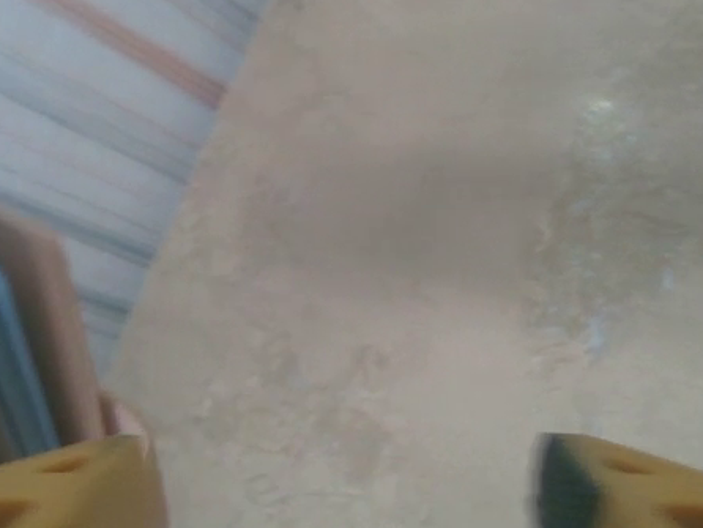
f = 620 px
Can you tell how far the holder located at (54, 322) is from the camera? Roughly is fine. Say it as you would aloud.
One hundred twenty-four millimetres.
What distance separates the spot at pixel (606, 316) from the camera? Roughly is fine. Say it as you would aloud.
Three hundred five millimetres.
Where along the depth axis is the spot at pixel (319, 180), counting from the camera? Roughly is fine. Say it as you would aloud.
Five hundred twenty-six millimetres.
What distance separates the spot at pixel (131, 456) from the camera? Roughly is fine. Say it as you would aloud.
Eighty-five millimetres.
